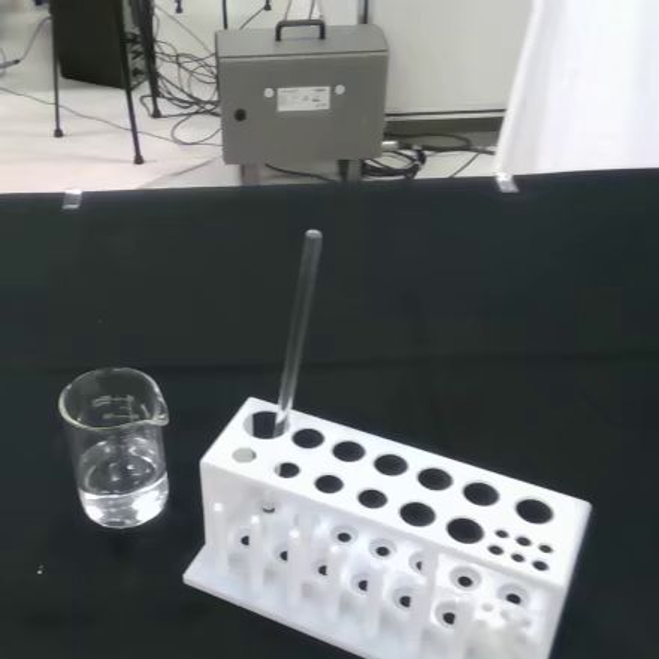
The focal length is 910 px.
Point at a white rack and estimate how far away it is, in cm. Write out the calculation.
Position in the image: (390, 561)
Opposite edges: (202, 502), (561, 614)
Span in the image = sqrt((561 - 202)^2 + (614 - 502)^2) = 376 px
Real span ≈ 23.1 cm
Depth = focal length * real span / span in the image = 910 * 23.1 / 376 = 55.9 cm
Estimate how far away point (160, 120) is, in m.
3.015
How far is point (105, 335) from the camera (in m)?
0.844
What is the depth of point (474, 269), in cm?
92.0
